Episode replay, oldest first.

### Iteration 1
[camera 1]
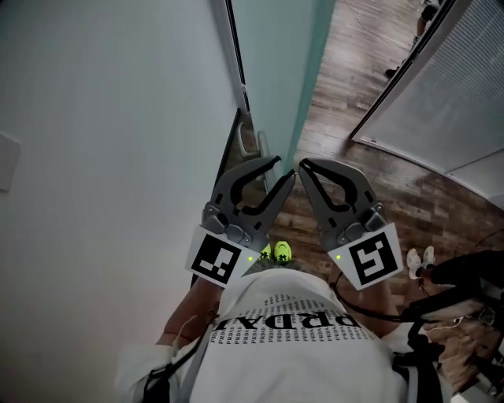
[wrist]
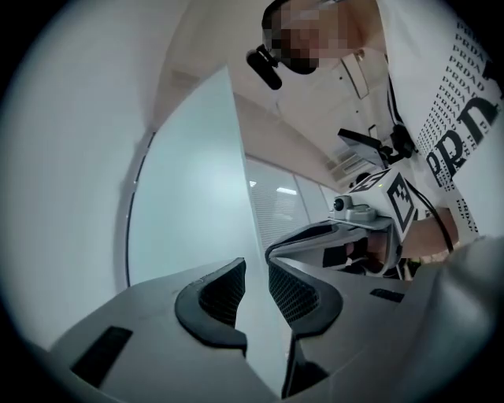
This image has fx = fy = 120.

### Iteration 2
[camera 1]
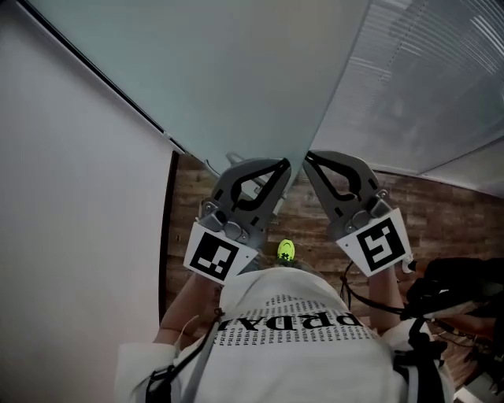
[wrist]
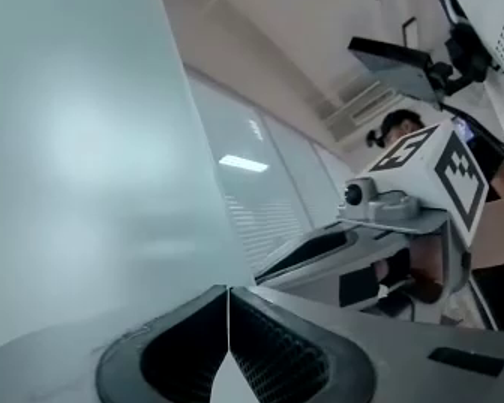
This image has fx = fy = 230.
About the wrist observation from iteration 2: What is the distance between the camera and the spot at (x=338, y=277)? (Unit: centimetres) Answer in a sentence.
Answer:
Along the camera's viewing axis, the spot at (x=338, y=277) is 11.4 centimetres out.
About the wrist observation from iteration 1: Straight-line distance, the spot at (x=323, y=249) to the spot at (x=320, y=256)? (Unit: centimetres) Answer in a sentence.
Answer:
The spot at (x=320, y=256) lies at a distance from the spot at (x=323, y=249) of about 0.7 centimetres.
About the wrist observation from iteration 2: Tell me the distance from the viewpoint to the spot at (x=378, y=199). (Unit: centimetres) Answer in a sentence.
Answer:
The depth of the spot at (x=378, y=199) is 15.6 centimetres.
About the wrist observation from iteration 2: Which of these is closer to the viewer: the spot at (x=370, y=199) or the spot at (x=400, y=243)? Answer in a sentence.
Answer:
The nearer to the camera, of the spot at (x=370, y=199) and the spot at (x=400, y=243), is the spot at (x=400, y=243).
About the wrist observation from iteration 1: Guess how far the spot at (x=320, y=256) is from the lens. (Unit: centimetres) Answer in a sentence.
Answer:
Measured from the camera, the spot at (x=320, y=256) is 8.8 centimetres away.
